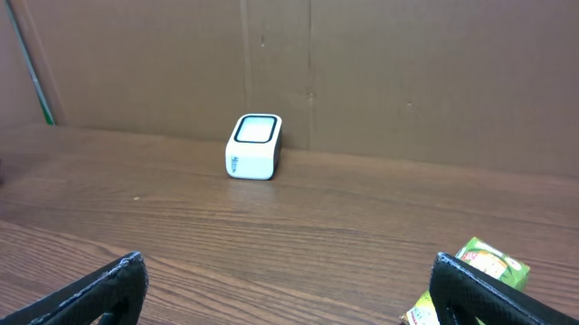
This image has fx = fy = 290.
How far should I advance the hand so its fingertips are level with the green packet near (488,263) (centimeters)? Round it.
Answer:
That'd be 14 cm.
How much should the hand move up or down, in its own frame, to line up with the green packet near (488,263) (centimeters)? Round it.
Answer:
It's 13 cm down in the gripper's frame.
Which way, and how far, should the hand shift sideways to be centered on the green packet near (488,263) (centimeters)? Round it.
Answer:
Close to 19 cm right.
